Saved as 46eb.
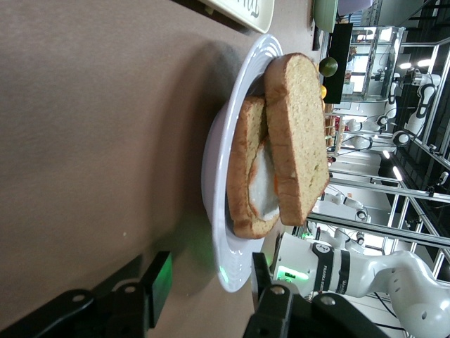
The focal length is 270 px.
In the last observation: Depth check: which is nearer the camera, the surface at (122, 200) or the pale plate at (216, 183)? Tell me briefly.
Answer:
The surface at (122, 200), by the look of it.
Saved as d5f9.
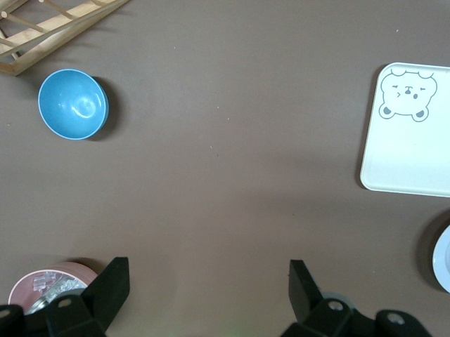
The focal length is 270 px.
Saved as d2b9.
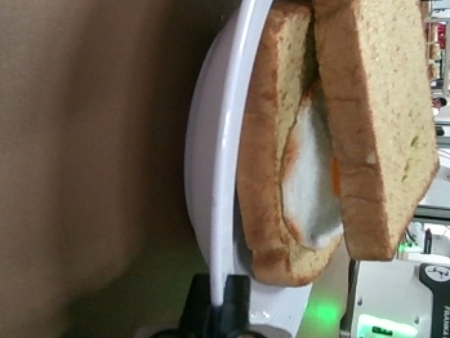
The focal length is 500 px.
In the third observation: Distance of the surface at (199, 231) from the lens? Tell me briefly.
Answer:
Close to 17.0 centimetres.
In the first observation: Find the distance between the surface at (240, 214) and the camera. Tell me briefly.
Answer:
Somewhere near 23.7 centimetres.
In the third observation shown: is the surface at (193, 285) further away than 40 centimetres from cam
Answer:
No
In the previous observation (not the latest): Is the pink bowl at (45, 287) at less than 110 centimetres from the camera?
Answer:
Yes
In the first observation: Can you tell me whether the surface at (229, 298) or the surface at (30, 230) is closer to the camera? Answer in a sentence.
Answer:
The surface at (30, 230) is in front.
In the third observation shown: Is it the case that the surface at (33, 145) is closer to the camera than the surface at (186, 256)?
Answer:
Yes
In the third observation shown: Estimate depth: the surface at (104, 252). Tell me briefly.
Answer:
Approximately 15.4 centimetres.
